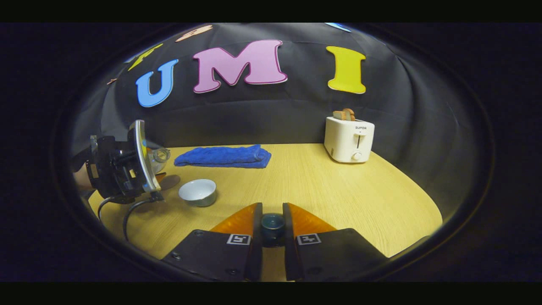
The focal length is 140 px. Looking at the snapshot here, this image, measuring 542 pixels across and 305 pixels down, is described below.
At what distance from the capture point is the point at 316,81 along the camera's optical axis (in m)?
0.418

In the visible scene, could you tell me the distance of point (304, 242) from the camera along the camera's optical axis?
0.063m

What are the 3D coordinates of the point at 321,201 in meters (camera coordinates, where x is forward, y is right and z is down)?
(0.256, 0.105, 0.108)

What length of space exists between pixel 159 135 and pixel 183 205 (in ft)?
1.919

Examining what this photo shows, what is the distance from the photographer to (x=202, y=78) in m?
0.407

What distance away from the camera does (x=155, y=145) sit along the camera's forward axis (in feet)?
1.822

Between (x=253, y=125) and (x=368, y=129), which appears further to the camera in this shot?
(x=253, y=125)

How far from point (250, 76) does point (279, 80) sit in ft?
0.361

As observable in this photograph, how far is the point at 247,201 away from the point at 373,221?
0.865ft

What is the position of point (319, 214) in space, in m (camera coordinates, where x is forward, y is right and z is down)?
(0.221, 0.091, 0.125)

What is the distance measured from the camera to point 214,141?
59.7 centimetres

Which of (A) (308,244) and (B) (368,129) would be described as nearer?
(A) (308,244)

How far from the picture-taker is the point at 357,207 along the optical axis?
217mm

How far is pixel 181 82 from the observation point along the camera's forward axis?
406 millimetres

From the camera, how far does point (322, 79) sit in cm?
41.1

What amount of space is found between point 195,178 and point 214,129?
0.288 metres
